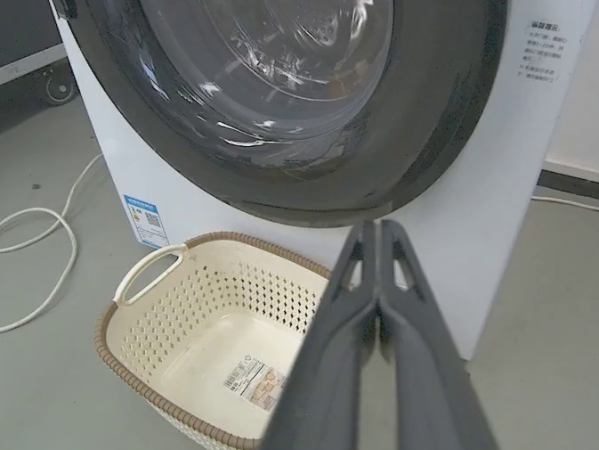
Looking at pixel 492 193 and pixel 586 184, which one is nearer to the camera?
pixel 492 193

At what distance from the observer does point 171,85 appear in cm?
54.6

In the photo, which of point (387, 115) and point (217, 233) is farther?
point (217, 233)

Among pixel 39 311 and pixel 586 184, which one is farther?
pixel 586 184

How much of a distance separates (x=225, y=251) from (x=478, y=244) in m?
0.369

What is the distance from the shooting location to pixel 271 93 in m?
0.538

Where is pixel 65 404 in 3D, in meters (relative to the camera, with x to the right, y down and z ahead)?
(-0.319, 0.246, 0.653)

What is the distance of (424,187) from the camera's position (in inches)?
15.92

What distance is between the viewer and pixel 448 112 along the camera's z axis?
0.351m

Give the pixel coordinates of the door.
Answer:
[271, 43]

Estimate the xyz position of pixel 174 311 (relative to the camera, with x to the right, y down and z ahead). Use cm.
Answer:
(-17.6, 12.4, 66.6)

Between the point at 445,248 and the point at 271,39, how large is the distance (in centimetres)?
31.3

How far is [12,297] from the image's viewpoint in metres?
0.815

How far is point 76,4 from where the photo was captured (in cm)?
51.0

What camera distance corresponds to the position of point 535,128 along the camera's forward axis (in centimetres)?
36.3

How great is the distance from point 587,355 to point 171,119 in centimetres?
69.5

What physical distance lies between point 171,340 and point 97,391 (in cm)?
11.8

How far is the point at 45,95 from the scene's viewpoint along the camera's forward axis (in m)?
1.356
